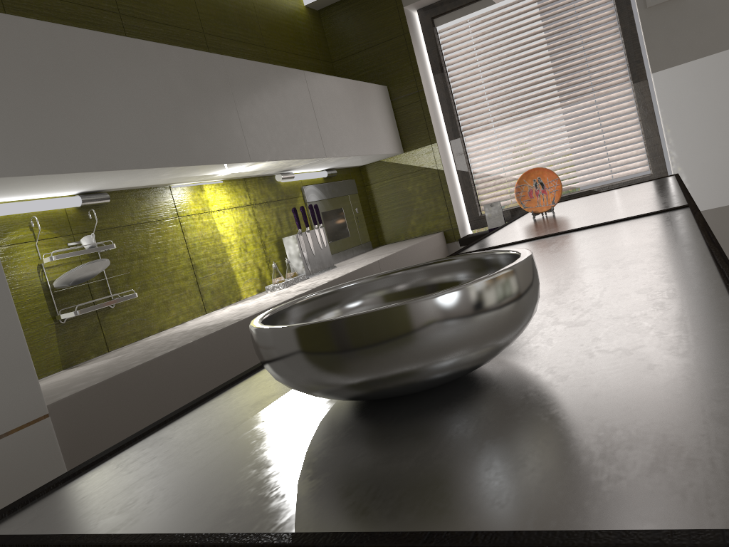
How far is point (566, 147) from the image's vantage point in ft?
12.5

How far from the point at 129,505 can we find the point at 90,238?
5.70ft

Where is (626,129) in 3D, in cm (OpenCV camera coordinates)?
(153, -84, 367)

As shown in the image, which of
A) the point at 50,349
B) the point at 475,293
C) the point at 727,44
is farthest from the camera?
the point at 727,44

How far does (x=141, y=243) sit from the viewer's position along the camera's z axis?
2.37m

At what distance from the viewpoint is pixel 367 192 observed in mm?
4208

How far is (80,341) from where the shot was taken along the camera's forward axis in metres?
2.05

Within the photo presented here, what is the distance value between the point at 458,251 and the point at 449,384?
134 centimetres

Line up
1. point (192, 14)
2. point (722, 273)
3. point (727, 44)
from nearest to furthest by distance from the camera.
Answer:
1. point (722, 273)
2. point (192, 14)
3. point (727, 44)

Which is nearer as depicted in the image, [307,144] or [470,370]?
[470,370]

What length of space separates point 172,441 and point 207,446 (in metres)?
0.08

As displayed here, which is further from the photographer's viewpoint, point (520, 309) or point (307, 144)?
point (307, 144)

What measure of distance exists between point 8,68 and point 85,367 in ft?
2.82

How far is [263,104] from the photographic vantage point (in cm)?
268

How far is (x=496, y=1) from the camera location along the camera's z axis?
8.10 ft

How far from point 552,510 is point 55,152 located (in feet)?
5.64

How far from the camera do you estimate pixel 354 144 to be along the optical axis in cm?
341

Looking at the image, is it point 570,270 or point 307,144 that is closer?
point 570,270

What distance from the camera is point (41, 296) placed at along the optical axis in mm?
1964

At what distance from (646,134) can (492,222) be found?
99 cm

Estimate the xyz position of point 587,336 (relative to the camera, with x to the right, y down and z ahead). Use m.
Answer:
(0.24, 0.07, 0.67)

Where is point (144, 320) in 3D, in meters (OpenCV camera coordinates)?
(-0.81, 0.17, 2.31)

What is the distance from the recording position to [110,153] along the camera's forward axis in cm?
188
